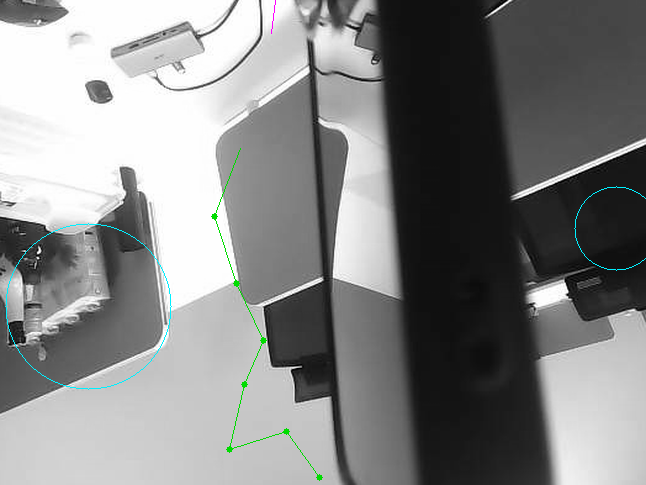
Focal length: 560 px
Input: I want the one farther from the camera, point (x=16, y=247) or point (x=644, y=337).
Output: Point (x=644, y=337)
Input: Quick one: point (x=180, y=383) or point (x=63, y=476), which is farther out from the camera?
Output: Point (x=180, y=383)
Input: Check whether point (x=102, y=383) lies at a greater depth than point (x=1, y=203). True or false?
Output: True
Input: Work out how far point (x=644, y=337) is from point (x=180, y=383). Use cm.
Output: 276 centimeters
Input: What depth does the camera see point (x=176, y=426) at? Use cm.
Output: 270 centimeters
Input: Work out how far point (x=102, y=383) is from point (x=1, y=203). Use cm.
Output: 182 centimeters
